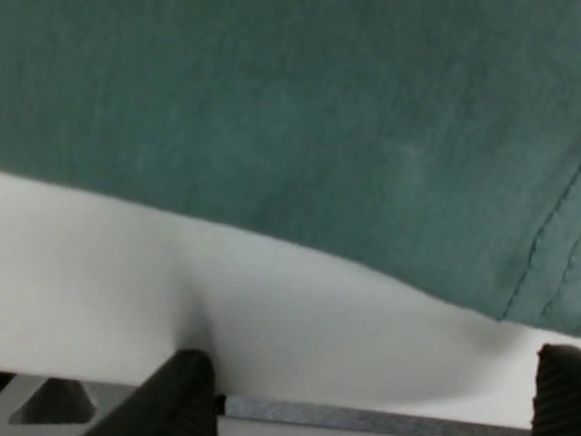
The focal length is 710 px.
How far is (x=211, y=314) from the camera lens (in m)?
0.127

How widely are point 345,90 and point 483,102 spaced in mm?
20

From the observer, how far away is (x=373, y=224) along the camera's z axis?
113mm

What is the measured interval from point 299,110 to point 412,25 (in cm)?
2.0

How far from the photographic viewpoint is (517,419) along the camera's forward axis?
0.150 metres

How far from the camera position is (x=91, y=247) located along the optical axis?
11.7 cm

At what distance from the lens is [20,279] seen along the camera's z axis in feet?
0.396

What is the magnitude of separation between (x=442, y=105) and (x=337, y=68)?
0.016m

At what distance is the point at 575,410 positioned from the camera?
9.6 centimetres

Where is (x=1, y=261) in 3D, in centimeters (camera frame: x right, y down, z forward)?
(-4.5, 0.7, 11.8)

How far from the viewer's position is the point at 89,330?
128mm

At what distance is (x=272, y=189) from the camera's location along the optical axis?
0.109 m

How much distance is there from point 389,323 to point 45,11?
76mm

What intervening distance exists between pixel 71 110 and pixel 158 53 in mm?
15

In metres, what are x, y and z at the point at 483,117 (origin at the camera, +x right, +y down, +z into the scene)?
(0.028, -0.015, 0.102)

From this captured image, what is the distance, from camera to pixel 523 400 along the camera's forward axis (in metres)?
0.146

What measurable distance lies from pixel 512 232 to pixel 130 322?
0.220ft

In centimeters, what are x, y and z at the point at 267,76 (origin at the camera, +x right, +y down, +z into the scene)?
(-0.3, -2.0, 9.9)
